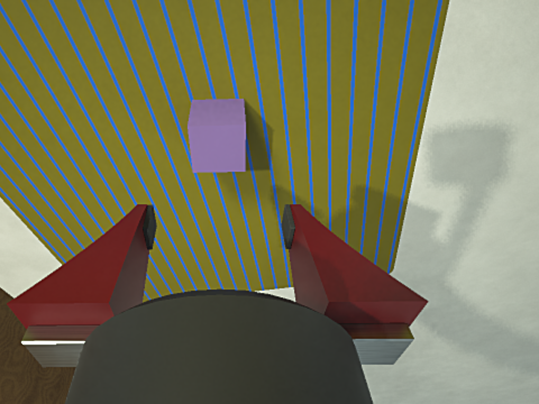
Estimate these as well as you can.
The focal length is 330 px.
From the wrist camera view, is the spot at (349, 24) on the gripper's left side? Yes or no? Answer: No
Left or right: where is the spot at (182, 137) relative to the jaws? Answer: Left
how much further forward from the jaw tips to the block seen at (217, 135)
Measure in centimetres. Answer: 9cm
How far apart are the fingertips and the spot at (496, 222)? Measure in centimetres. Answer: 33cm
